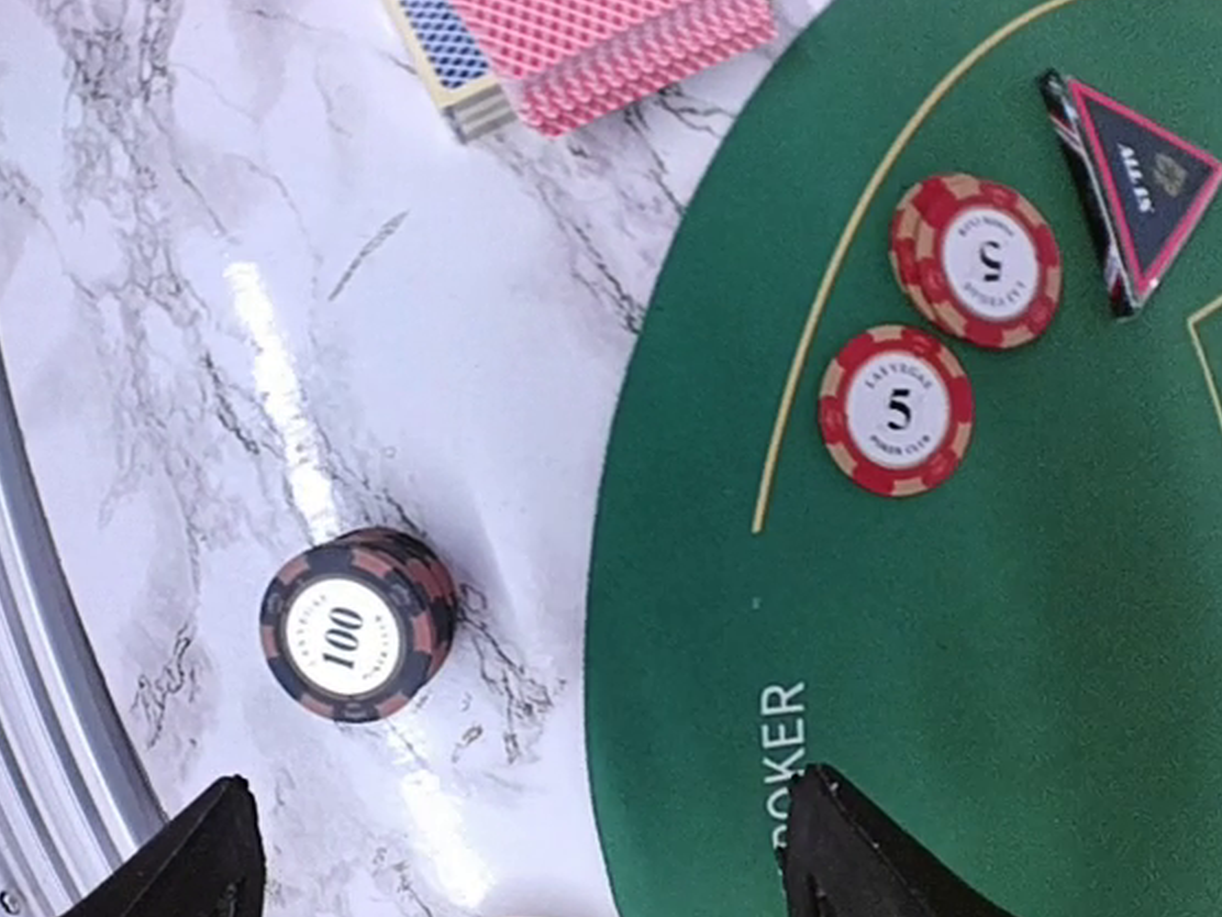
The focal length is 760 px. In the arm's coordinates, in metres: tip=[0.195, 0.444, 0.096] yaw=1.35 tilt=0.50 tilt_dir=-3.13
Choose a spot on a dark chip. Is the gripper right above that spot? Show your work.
Dark chip: pixel (357, 625)
Going straight down, the gripper lands at: (564, 665)
Gap right in the picture ~ -0.041 m
Gap up in the picture ~ 0.014 m
Picture right, in the arm's axes = (cos(yaw), sin(yaw)) = (cos(1.35), sin(1.35)) = (0.219, 0.976)
Picture up, in the arm's axes = (-sin(yaw), cos(yaw)) = (-0.976, 0.219)
Move = gap right * picture right + gap up * picture up = -0.041 * (0.219, 0.976) + 0.014 * (-0.976, 0.219) = (-0.023, -0.037) m
Goal = tip + move = (0.195, 0.444) + (-0.023, -0.037) = (0.172, 0.407) m
Length of the move = sqrt((-0.023)**2 + (-0.037)**2) = 0.044 m
Lined up (within 0.02 m)? 0.044 >= 0.02, so no
